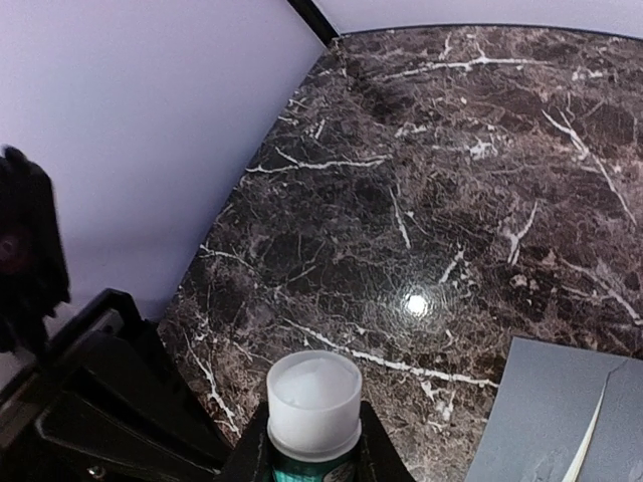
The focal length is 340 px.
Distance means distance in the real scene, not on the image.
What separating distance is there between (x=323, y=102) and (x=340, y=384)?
56.2 centimetres

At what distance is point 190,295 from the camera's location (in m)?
0.559

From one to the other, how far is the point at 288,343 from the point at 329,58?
536mm

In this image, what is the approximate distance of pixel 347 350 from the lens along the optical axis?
35.2 cm

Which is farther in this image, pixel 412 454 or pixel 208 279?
pixel 208 279

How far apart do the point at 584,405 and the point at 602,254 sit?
0.435ft

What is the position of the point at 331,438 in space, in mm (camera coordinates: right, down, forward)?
(4, 43, 66)

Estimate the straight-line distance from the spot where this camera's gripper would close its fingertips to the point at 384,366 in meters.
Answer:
0.249

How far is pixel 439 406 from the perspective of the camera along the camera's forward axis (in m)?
0.273

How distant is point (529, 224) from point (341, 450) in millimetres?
307

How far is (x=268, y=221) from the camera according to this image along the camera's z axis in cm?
51.2

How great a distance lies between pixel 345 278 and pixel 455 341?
0.148 meters

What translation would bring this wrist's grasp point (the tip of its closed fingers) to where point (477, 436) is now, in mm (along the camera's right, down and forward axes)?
(142, 116, 147)

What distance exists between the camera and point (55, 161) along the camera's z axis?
419 millimetres

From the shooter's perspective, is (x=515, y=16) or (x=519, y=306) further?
(x=515, y=16)

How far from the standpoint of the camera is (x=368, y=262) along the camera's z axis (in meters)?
0.383

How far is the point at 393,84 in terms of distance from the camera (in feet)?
1.574

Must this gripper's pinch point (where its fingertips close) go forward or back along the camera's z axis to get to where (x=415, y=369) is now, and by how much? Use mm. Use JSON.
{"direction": "forward", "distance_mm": 208}

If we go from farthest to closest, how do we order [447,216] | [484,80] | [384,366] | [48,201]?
[484,80] → [447,216] → [384,366] → [48,201]

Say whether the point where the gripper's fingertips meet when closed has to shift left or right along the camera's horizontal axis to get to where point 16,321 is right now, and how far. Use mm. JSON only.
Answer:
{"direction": "left", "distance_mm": 81}

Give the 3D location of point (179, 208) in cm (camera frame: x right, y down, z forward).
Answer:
(-24.0, -6.0, 58.9)

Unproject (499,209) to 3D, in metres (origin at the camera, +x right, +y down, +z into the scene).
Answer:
(0.190, -0.033, 0.313)

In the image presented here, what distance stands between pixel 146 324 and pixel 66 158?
1.460 ft

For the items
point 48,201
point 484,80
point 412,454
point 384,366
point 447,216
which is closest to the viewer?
point 48,201

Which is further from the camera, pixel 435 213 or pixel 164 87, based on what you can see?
pixel 164 87

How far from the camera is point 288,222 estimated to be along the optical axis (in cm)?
48.6

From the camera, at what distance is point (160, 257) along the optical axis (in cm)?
59.0
